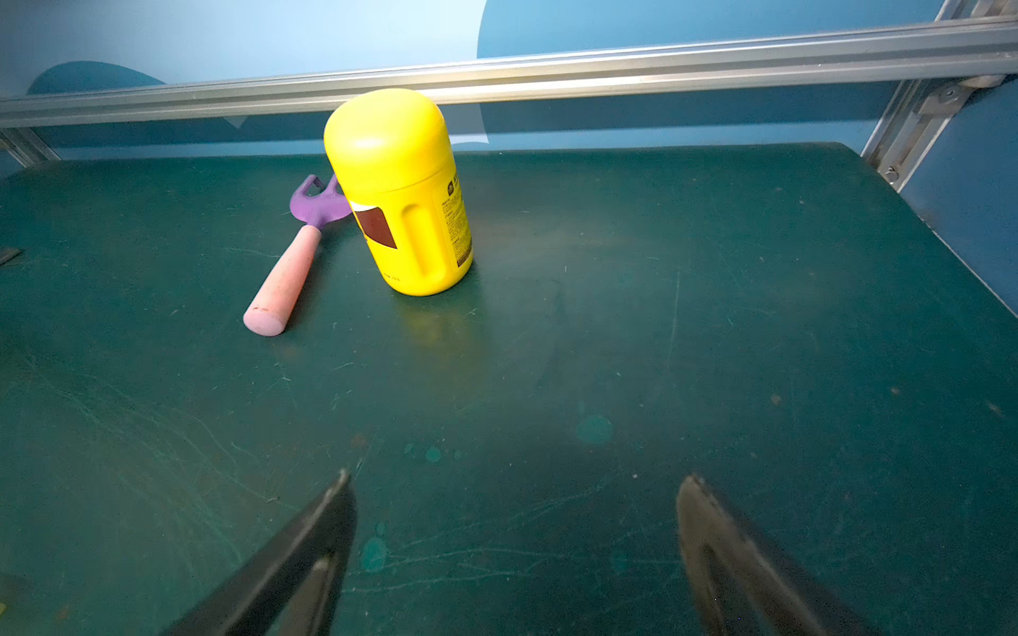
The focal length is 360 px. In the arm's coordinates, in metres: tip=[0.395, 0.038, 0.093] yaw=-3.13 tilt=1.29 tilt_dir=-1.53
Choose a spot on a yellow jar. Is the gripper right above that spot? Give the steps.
Yellow jar: at (387, 135)
Spot straight below the gripper: (527, 586)
Error right in the image ≈ -0.065 m
Error up in the image ≈ 0.169 m
Image right, in the arm's axes = (cos(yaw), sin(yaw)) = (cos(-3.13), sin(-3.13)) = (-1.000, -0.012)
Image up, in the arm's axes = (-sin(yaw), cos(yaw)) = (0.012, -1.000)
Move = error right × image right + error up × image up = -0.065 × (-1.000, -0.012) + 0.169 × (0.012, -1.000) = (0.067, -0.168) m
Target = tip + move = (0.395, 0.038) + (0.067, -0.168) = (0.462, -0.130) m
Length of the move = √(0.067² + (-0.168)²) = 0.181 m
Lined up (within 0.02 m)? 0.181 ≥ 0.02, so no
